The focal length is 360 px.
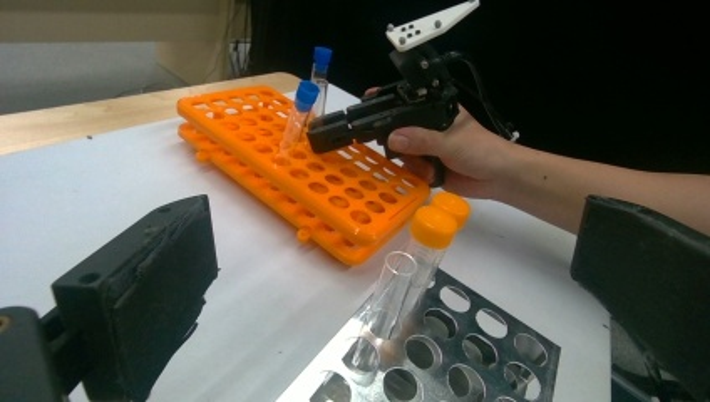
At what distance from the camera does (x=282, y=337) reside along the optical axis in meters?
0.24

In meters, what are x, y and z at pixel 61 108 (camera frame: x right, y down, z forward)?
(-0.332, -0.105, 0.407)

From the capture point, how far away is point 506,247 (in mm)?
397

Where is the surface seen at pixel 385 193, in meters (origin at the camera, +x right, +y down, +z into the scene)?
(0.028, -0.007, 0.330)

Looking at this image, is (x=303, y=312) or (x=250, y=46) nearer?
(x=303, y=312)

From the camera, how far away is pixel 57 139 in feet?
1.19

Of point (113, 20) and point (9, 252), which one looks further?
point (113, 20)

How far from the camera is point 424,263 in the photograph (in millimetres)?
179

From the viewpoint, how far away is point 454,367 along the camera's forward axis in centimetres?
17.6

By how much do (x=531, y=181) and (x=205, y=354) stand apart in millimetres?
307

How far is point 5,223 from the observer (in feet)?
0.83

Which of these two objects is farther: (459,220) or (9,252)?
(9,252)

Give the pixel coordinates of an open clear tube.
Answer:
(382, 305)

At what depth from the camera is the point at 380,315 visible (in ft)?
0.61

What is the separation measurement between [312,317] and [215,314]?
6.6 centimetres

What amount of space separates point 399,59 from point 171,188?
0.23 meters

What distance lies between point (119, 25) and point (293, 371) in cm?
165.0

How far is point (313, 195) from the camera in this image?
0.965 ft
